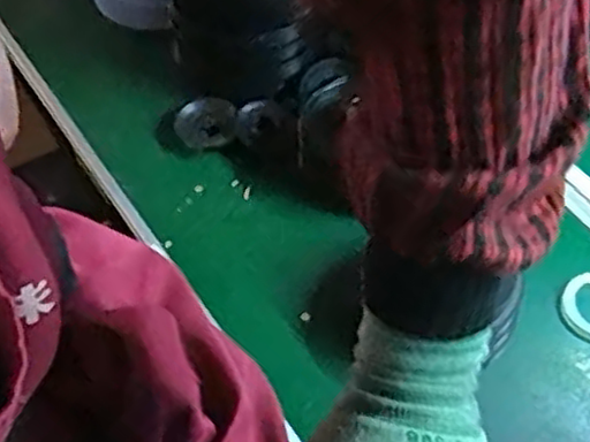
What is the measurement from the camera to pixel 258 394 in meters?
0.534

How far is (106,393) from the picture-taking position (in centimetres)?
42.3

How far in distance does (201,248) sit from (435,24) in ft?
1.407

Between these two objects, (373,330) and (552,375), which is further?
(552,375)

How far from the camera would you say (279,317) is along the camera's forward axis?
630mm

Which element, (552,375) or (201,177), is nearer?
(552,375)

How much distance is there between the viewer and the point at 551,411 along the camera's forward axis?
1.897 feet

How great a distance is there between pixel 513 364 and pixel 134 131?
39.1 centimetres

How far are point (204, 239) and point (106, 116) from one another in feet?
0.512

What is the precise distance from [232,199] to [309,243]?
3.25 inches

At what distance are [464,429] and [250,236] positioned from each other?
0.352 m

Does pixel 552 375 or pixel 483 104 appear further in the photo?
pixel 552 375

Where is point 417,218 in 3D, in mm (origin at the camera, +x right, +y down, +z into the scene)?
(49, -1, 310)

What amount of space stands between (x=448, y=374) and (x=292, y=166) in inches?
14.72

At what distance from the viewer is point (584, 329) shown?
2.003 feet

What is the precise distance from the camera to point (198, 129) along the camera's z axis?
0.722 m

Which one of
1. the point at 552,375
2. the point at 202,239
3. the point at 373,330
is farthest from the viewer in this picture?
the point at 202,239

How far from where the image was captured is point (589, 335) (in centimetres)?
60.9

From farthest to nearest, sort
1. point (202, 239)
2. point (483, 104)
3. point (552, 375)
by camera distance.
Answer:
point (202, 239), point (552, 375), point (483, 104)

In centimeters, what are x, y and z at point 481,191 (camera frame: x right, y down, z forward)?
(7.0, -1.1, 29.0)

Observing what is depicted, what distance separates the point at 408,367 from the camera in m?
0.342

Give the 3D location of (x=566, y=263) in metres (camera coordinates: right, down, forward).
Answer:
(0.227, 0.035, 0.646)

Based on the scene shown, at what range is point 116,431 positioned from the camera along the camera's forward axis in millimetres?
411
